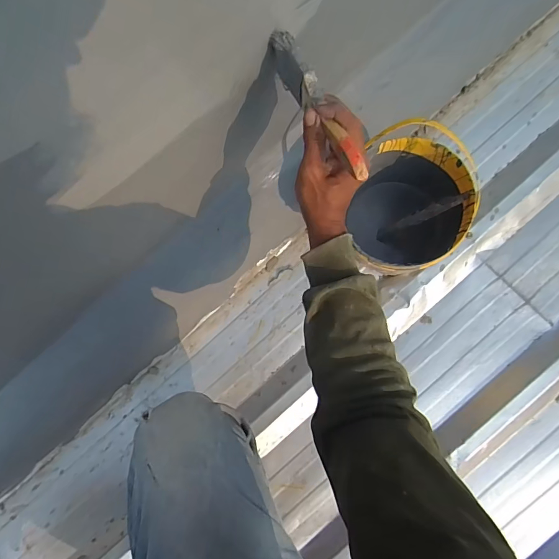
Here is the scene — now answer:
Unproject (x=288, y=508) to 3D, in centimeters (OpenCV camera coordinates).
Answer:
(1.6, 41.6, 69.9)

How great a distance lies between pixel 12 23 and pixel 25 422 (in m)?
0.67

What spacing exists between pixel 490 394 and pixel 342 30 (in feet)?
2.14

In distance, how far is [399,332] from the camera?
27.87 inches

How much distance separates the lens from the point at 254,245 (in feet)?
2.36

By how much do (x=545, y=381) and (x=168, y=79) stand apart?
0.72 meters

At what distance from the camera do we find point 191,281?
67.2 centimetres

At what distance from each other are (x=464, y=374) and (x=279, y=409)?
0.34 m

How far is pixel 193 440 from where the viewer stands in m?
0.44

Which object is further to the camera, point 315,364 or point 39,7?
point 315,364

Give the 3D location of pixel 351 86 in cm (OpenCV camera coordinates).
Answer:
(12.0, -32.0, 63.5)

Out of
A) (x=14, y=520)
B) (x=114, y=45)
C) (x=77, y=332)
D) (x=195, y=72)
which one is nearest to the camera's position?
(x=114, y=45)

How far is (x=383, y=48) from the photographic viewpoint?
604 mm

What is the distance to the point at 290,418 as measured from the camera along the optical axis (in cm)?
70.1

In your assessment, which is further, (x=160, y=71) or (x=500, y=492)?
(x=500, y=492)

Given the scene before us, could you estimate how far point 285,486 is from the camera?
2.317 feet

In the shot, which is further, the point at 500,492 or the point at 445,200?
the point at 500,492

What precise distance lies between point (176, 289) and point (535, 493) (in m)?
0.71

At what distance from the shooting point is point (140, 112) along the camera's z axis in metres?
0.38

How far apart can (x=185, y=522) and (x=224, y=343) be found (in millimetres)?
350

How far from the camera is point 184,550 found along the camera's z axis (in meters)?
0.41

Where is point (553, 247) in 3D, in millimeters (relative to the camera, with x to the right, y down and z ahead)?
(496, -58, 697)

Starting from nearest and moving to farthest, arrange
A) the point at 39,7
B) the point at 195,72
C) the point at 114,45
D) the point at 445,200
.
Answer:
the point at 39,7, the point at 114,45, the point at 195,72, the point at 445,200
